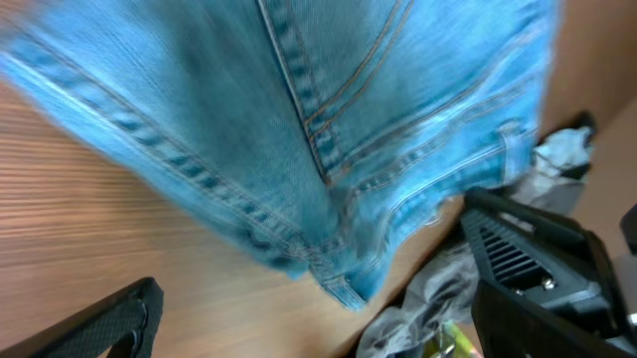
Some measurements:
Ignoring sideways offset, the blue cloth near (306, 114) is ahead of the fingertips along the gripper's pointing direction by 0.11 m.
